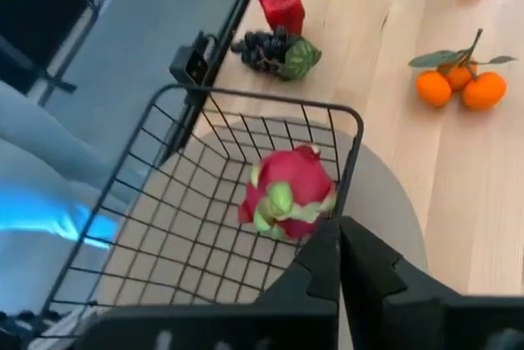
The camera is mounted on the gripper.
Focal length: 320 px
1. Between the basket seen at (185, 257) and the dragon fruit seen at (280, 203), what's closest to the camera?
dragon fruit
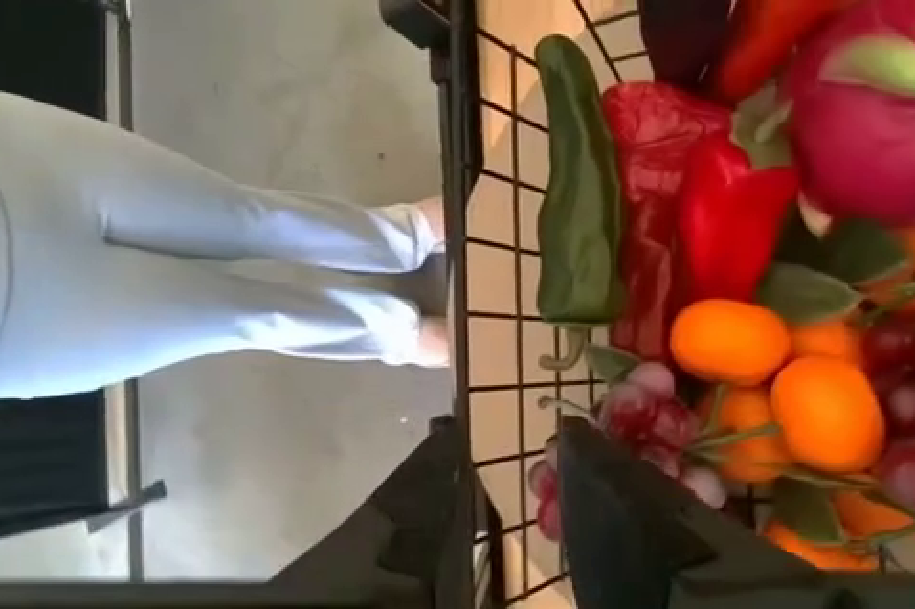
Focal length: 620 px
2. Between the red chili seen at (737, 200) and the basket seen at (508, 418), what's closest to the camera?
red chili
